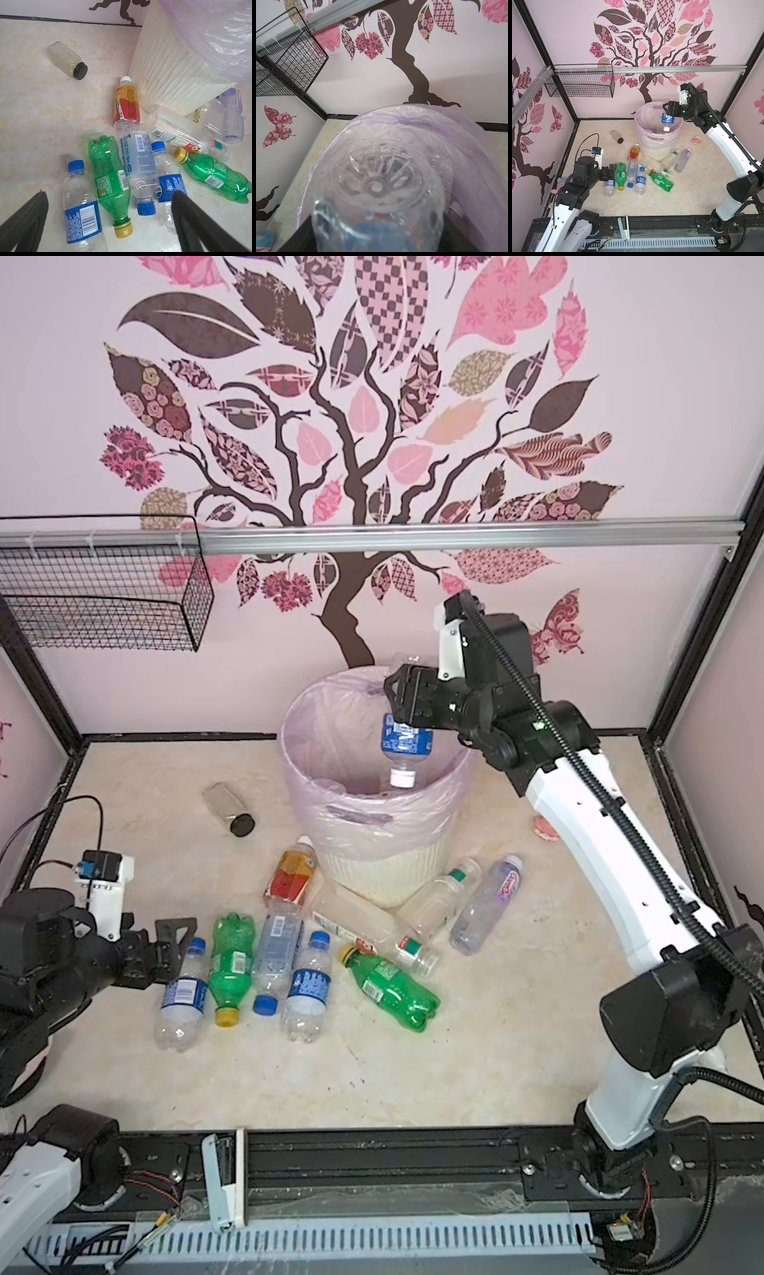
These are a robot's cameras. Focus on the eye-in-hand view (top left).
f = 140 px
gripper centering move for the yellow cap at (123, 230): Right by 2.5cm; down by 16.0cm.
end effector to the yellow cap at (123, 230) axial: 6.5cm.
